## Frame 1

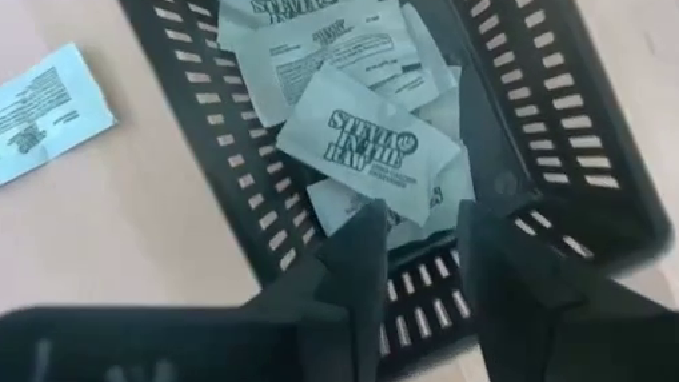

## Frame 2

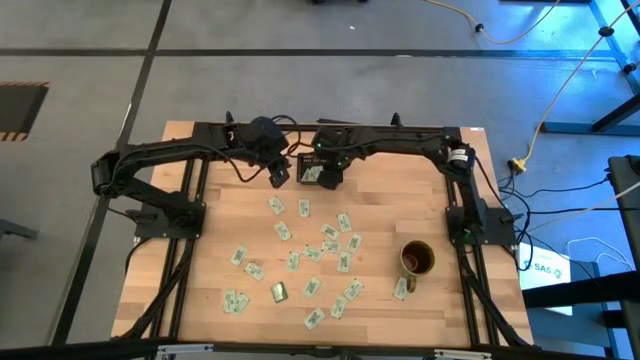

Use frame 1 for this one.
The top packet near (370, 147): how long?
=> 61 mm or so.
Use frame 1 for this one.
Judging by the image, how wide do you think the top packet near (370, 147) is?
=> The top packet near (370, 147): about 35 mm.
